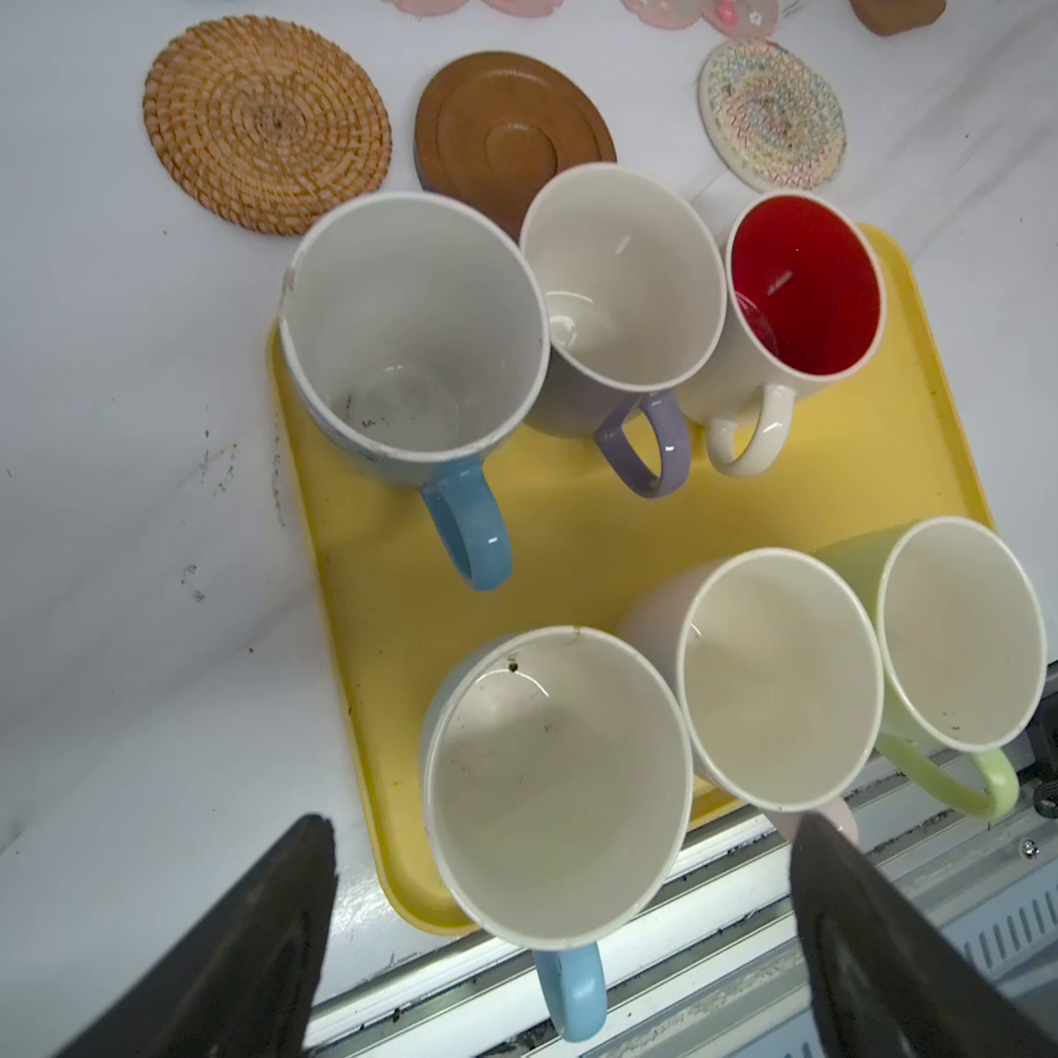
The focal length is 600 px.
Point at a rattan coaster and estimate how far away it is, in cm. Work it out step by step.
Pixel: (264, 108)
Edges: (172, 175), (357, 64)
Size in pixels = √((357 - 172)² + (175 - 64)²) = 216 px
Actual size ≈ 10.5 cm
Depth = focal length · actual size / size in pixels = 600 · 10.5 / 216 = 29.2 cm
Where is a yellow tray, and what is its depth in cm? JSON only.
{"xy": [875, 465], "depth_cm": 35.8}
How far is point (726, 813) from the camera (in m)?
0.30
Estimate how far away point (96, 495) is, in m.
0.24
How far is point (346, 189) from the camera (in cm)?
28.9
